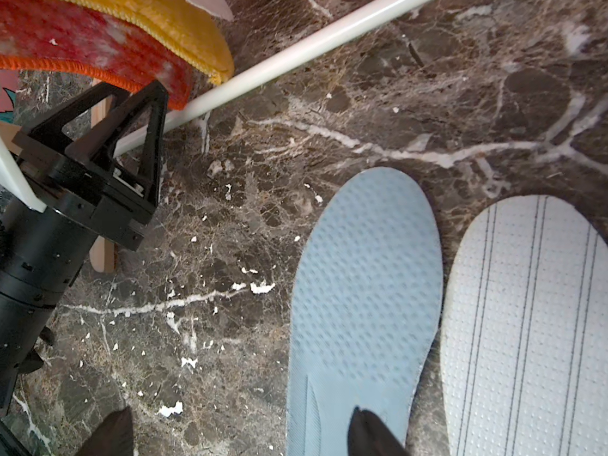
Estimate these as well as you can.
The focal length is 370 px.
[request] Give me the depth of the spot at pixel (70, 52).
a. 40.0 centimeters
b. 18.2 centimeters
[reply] b
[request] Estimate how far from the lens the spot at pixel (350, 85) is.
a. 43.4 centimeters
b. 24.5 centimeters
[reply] b
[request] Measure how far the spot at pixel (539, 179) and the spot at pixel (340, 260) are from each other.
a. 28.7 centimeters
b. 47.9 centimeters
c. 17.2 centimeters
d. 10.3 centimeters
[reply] d
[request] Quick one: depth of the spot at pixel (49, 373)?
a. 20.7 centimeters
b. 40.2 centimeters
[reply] b
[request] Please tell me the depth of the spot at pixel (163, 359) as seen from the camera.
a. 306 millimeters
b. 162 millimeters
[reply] a
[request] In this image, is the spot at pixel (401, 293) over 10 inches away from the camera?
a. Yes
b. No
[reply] b
